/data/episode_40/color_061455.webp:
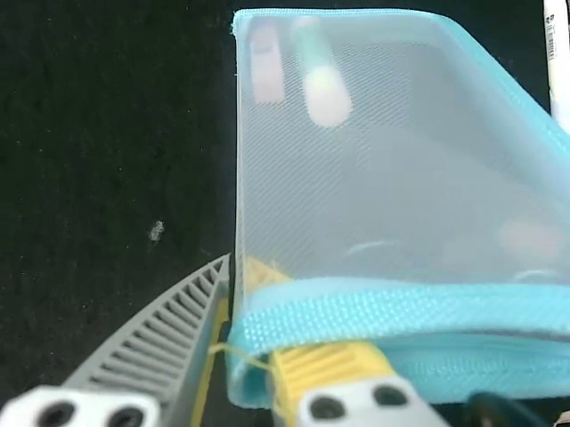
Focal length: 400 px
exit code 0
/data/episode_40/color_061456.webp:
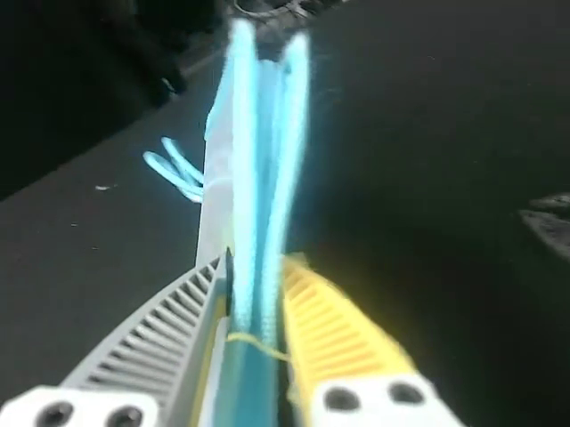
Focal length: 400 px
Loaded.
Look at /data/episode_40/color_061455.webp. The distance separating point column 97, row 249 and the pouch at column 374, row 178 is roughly 17.0 cm.
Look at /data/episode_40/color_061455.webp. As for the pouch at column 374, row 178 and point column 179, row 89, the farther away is point column 179, row 89.
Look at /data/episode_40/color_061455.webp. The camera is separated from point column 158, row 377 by 8.5 cm.
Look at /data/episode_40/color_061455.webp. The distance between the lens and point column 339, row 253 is 18.5 cm.
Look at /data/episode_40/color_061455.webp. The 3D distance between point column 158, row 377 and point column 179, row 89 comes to 20.4 cm.
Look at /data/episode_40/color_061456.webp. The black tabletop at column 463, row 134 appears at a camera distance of 28.8 cm.
